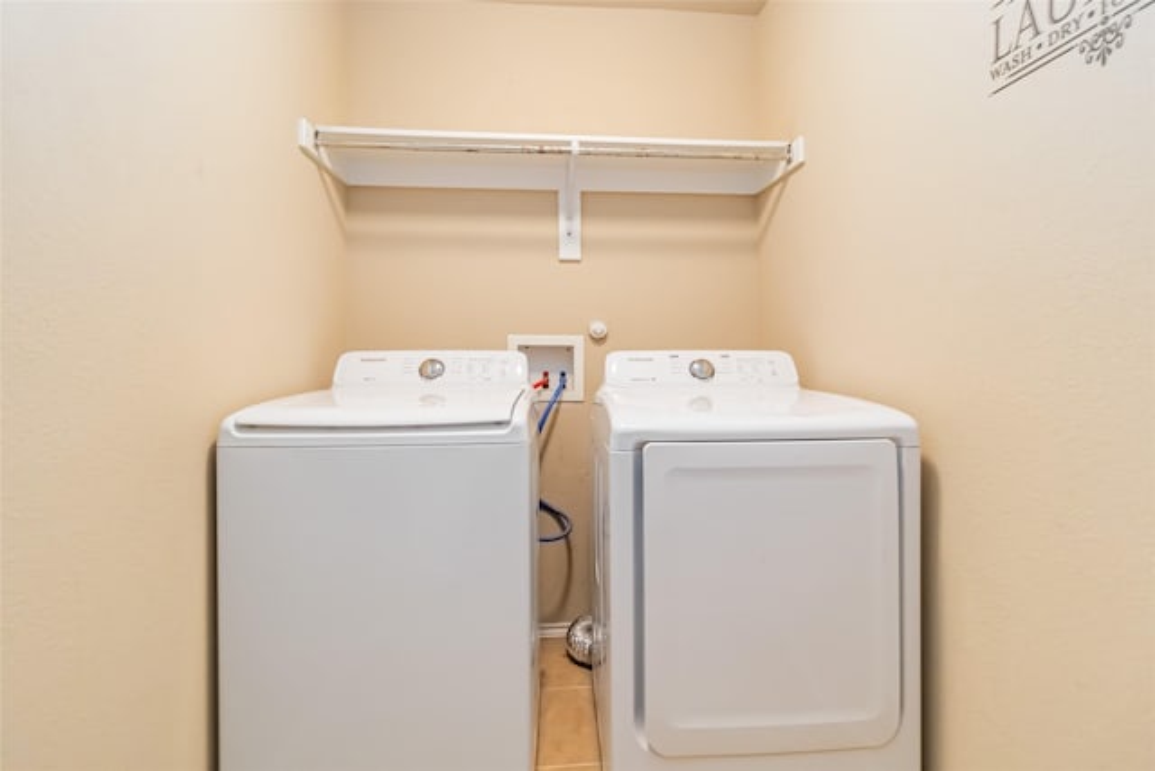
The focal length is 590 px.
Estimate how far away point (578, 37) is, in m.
2.012
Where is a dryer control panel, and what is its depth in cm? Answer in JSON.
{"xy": [702, 367], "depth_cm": 175.9}
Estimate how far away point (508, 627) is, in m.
1.215
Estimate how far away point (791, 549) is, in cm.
117.7
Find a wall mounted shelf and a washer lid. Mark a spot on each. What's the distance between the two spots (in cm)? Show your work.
Wall mounted shelf: at (547, 165), depth: about 196.0 cm
Washer lid: at (405, 390), depth: about 166.1 cm
Gap across the image: about 84.6 cm
Depth gap = 196.0 - 166.1 = 29.9 cm
Straight-line distance = sqrt(gap across the image^2 + depth gap^2) = sqrt(84.6^2 + 29.9^2) = 89.7 cm
